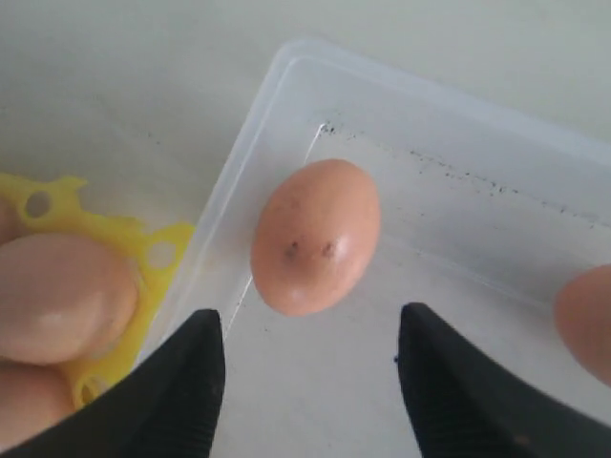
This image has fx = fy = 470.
Lateral shift needed to align the end effector with the yellow tray at (x=106, y=227)? left 8 centimetres
Quick one: depth of the yellow tray at (x=106, y=227)? 18 centimetres
